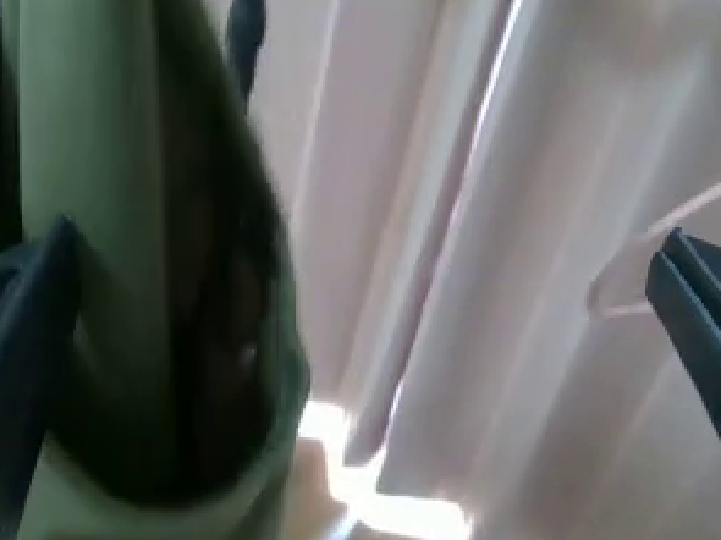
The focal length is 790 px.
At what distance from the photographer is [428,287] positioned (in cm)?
105.0

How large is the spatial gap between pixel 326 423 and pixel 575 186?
62.0cm

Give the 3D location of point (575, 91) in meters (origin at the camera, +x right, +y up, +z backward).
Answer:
(0.209, 0.173, -0.792)

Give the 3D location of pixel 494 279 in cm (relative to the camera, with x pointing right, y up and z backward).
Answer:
(16.1, -1.3, -96.6)

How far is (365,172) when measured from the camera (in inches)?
39.93

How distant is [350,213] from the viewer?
1066mm

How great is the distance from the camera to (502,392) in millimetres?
1052

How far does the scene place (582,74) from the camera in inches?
30.64

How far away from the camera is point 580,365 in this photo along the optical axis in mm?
949

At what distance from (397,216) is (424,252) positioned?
58 millimetres

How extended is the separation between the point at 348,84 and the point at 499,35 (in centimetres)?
21.8

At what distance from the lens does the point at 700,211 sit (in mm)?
776

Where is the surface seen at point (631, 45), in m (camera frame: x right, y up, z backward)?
(0.245, 0.203, -0.738)

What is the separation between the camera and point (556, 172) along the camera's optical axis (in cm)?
84.8

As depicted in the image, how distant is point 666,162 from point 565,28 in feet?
0.521

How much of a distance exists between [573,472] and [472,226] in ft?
1.178

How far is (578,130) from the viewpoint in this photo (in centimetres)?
81.0

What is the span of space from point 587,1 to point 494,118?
15.9 centimetres
